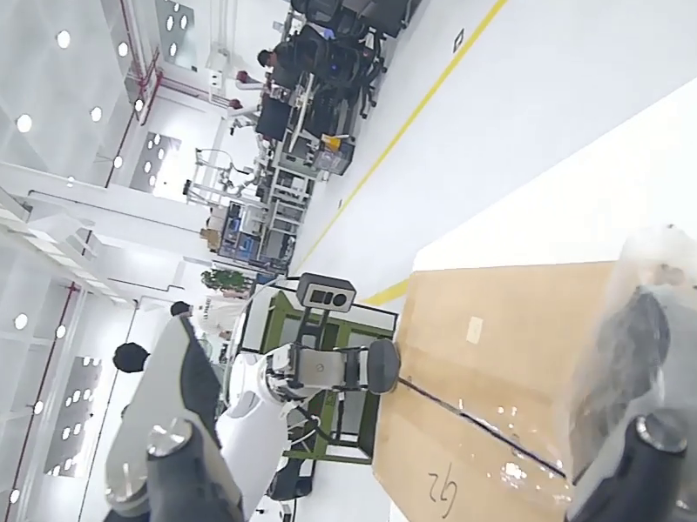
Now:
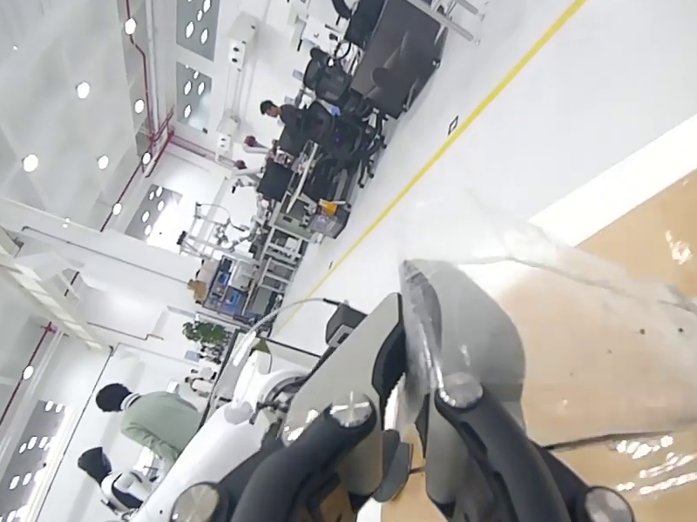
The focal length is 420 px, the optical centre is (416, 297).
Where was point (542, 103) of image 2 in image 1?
[556, 9]
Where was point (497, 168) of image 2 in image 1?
[509, 88]
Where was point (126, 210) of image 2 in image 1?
[127, 163]
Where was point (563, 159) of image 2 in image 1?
[582, 74]
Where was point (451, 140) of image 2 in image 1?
[457, 59]
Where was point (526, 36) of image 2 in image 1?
out of view
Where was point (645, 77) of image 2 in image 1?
out of view
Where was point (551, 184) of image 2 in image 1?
[570, 103]
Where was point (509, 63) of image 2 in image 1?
out of view
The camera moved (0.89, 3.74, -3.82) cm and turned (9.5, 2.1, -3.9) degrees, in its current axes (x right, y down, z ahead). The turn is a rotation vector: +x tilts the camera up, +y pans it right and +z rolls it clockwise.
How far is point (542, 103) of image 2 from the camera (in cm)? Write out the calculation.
Match in image 1: (556, 9)
Lens distortion: too large to triangulate
Depth ≈ 192.7 cm
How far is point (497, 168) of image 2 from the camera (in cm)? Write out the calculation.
Match in image 1: (509, 88)
Lens distortion: small
Corrected for the turn = (509, 88) rotated by (-9.5, -2.1, 3.9) degrees = (498, 176)
Shift in y = 176 − 168 = 8 px, too small to triangulate
Depth ≈ 212.4 cm
